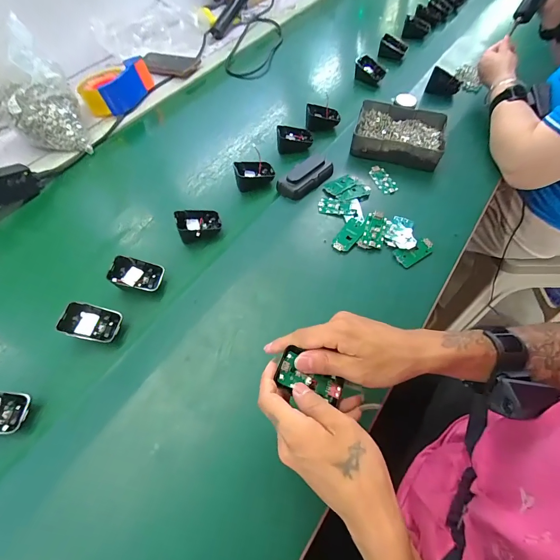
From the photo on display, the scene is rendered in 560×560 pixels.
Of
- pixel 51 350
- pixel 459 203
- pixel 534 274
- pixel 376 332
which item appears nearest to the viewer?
pixel 376 332

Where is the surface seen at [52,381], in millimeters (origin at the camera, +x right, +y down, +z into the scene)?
(-292, 130, 414)

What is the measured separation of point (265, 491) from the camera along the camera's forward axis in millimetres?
355

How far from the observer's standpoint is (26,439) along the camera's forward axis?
1.240 feet

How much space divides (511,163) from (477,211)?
0.338 feet

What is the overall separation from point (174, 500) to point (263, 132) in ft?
2.135

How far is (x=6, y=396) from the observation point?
1.250 feet

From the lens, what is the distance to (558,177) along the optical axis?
0.539 meters

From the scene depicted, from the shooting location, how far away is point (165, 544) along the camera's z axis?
0.331 meters

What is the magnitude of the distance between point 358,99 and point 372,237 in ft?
1.611

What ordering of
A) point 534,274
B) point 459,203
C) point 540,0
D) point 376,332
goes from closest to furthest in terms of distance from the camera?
point 376,332 → point 459,203 → point 540,0 → point 534,274

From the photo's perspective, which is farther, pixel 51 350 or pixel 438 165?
pixel 438 165

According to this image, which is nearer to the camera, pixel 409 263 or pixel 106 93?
pixel 409 263

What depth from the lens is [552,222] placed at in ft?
2.214

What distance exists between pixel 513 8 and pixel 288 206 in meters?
1.318

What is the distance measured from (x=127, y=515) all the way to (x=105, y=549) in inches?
1.24

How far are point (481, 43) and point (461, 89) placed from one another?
557mm

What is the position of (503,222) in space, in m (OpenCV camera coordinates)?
(0.508, -0.131, 0.736)

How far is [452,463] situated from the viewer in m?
0.433

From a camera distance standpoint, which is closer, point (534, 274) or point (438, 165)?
point (438, 165)

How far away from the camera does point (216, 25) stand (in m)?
0.887

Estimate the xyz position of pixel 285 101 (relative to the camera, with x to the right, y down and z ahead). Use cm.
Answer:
(1.7, -59.5, 108.1)

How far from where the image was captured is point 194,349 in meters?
0.414
